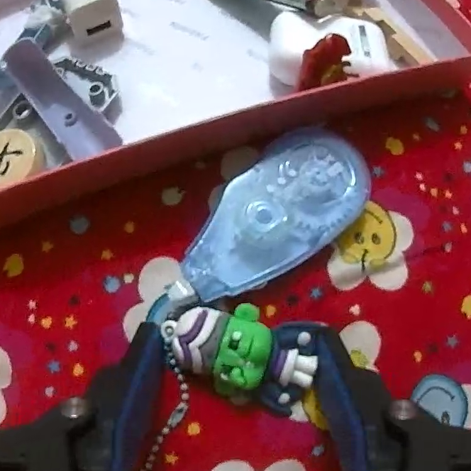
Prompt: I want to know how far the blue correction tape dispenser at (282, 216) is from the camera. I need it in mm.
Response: That's 130mm.

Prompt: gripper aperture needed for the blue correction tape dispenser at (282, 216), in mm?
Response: I'd estimate 37mm.

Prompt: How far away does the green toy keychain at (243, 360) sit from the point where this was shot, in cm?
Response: Estimated at 10.7cm.

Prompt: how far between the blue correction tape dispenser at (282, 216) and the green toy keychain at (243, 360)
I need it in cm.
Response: approx 5.0cm

